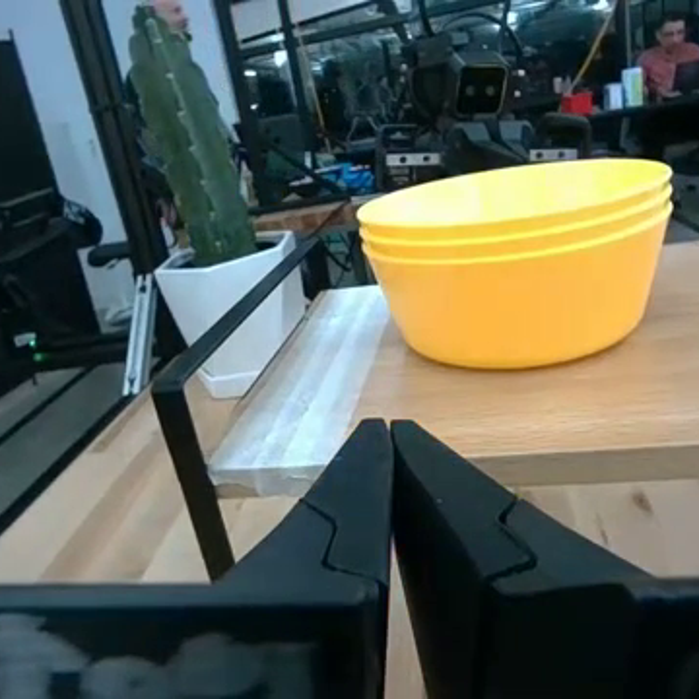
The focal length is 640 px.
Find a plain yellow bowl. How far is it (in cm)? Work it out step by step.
Position in the image: (509, 311)
Edge pixels: (392, 318), (653, 278)
Size in pixels = √((653 - 392)² + (318 - 278)²) = 264 px
Actual size ≈ 9.6 cm
Distance from the camera = focal length × actual size / size in pixels = 640 × 9.6 / 264 = 23.3 cm
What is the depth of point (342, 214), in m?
1.694
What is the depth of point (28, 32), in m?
3.310
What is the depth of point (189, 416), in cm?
19.9
